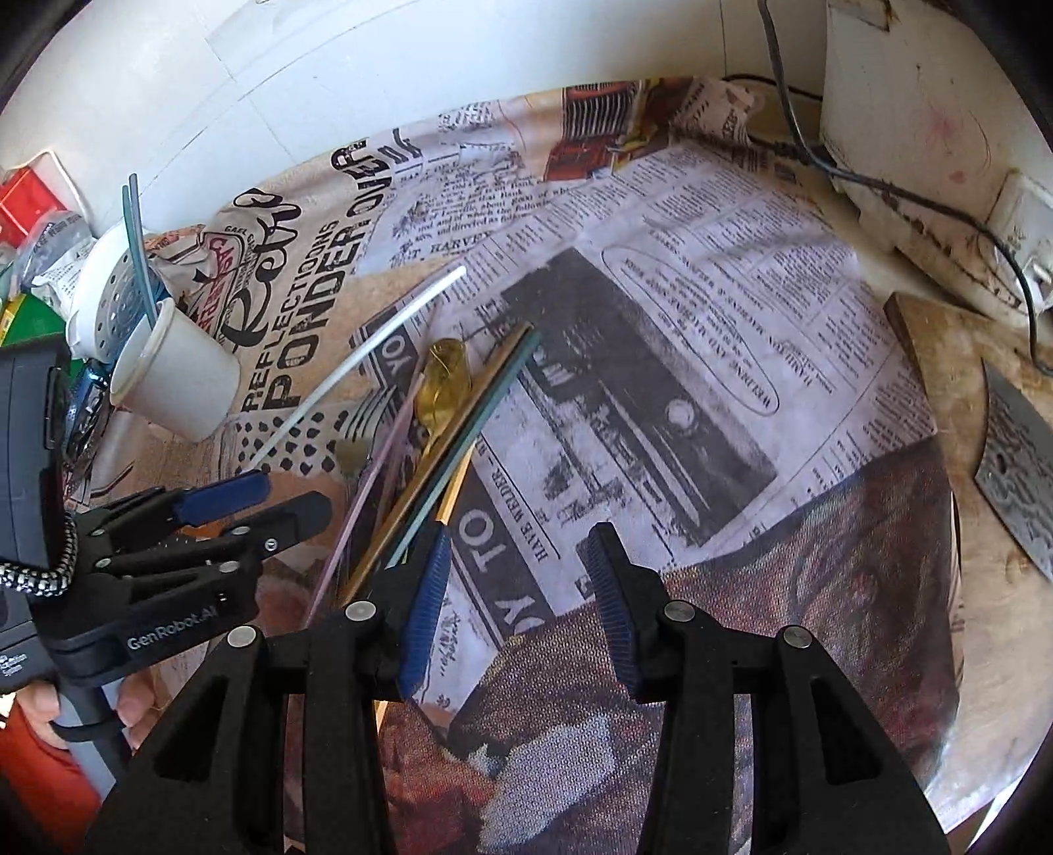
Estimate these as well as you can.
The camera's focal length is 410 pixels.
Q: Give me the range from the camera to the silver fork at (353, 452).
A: About 20.9cm
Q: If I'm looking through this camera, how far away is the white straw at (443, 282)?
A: About 23.5cm
